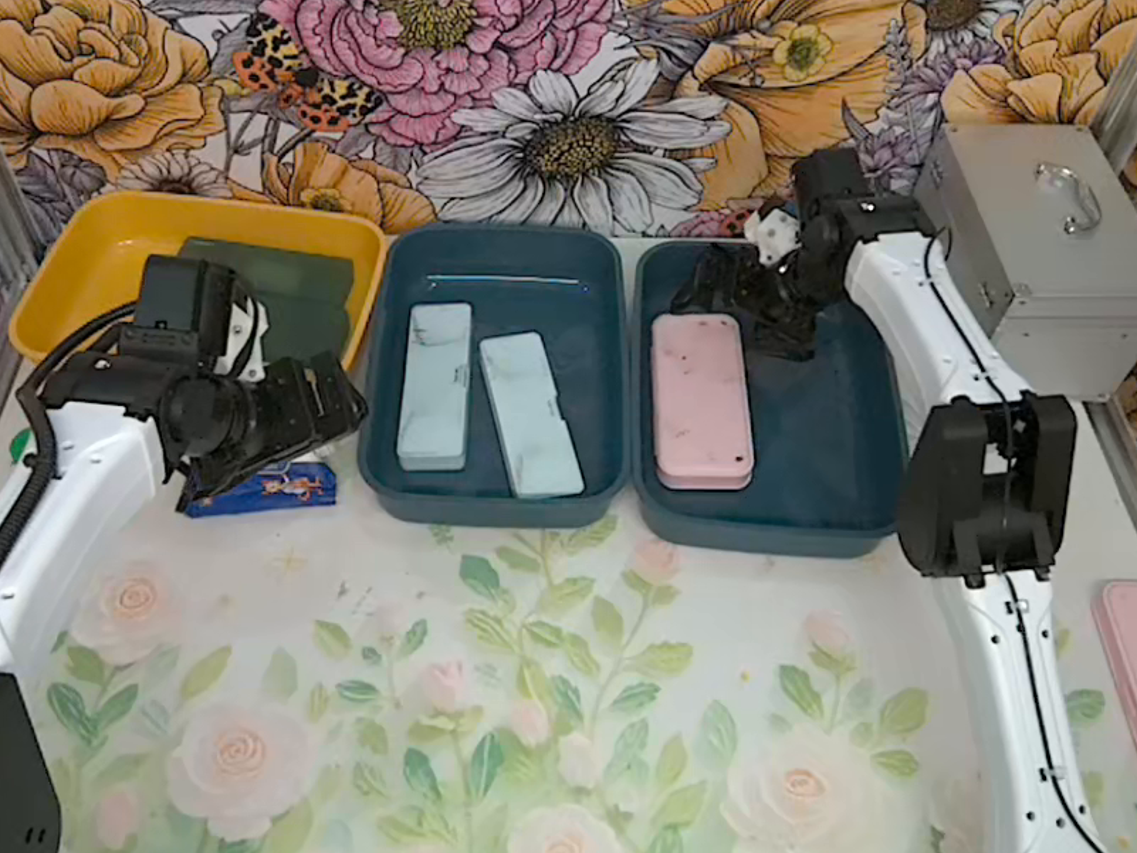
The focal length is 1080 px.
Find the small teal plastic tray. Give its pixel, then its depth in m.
(420, 263), 1.134 m
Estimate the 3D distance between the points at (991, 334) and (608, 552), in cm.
42.3
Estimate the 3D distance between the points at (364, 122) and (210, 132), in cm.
16.8
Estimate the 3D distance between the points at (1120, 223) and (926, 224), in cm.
33.8
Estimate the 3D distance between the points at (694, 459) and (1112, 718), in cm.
40.3
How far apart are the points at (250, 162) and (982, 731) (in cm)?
88.5
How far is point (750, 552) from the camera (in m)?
0.991
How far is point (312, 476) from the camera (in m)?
1.023
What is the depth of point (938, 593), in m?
0.734
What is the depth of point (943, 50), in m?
1.084
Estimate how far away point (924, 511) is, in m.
0.726
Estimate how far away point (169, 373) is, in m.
0.619
